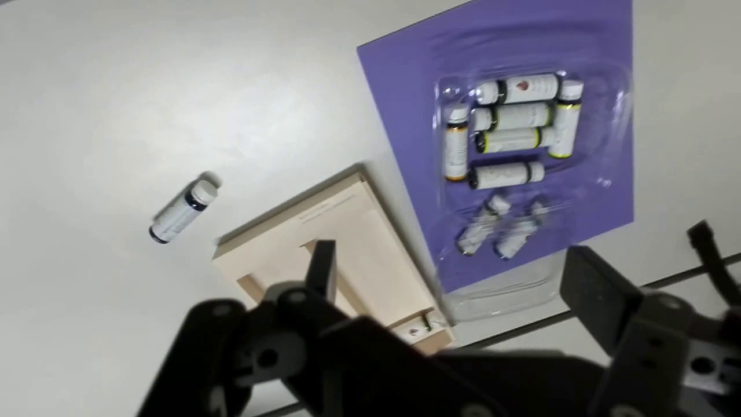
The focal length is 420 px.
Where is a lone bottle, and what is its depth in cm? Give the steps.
Location: (178, 216)
Edges: (153, 238), (211, 184)
Size in the image = √((211 − 153)² + (238 − 184)²) = 79 px
Real size ≈ 8.6 cm
Distance = focal length × real size / size in the image = 420 × 8.6 / 79 = 45.7 cm
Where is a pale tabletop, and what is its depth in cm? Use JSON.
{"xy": [99, 324], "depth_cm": 50.6}
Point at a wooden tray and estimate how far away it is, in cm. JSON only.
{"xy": [378, 248], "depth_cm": 51.2}
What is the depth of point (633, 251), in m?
0.597
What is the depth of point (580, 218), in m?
0.545
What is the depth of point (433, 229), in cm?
51.3
